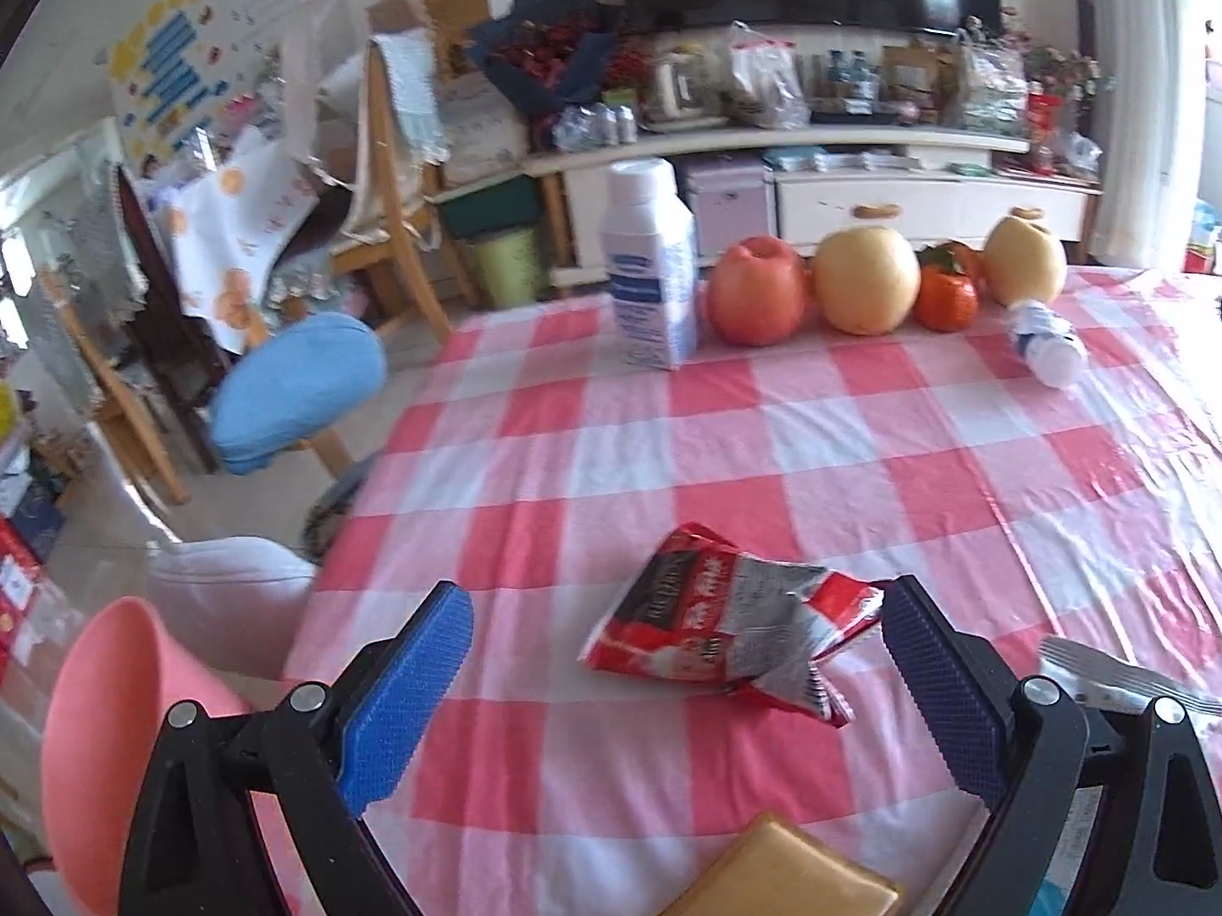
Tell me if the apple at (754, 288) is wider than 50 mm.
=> Yep
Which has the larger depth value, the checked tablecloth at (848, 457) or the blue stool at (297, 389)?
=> The blue stool
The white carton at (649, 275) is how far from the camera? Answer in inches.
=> 12.0 in
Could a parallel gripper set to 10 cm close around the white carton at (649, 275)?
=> Yep
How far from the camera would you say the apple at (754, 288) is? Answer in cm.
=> 32.5 cm
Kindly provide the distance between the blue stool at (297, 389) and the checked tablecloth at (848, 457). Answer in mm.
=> 608 mm
